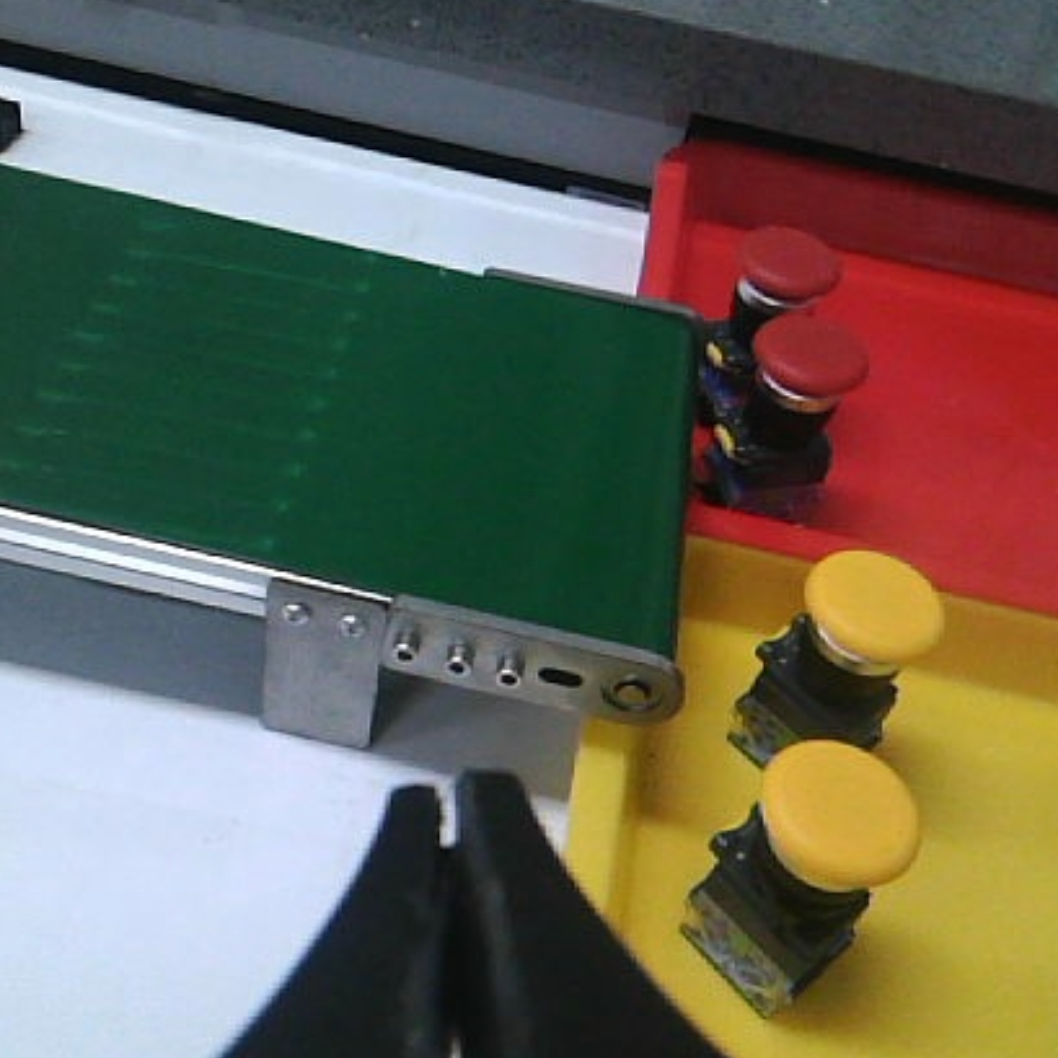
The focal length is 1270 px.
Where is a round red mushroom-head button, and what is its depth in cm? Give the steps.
Position in the image: (813, 355)
Edge pixels: (752, 345), (867, 368)
Apparent size = sqrt((867 - 752)^2 + (368 - 345)^2) = 117 px
Real size ≈ 3.7 cm
Depth = focal length * real size / apparent size = 1270 * 3.7 / 117 = 40.2 cm
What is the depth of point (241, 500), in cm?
35.2
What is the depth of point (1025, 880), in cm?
37.9
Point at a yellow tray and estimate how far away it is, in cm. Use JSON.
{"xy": [1056, 1002], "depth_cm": 35.4}
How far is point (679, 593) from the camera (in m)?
0.35
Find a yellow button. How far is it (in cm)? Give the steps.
Position in the image: (844, 826)
Edge pixels: (764, 814), (917, 814)
Apparent size = 917 - 764 = 153 px
Real size ≈ 3.6 cm
Depth = focal length * real size / apparent size = 1270 * 3.6 / 153 = 29.9 cm
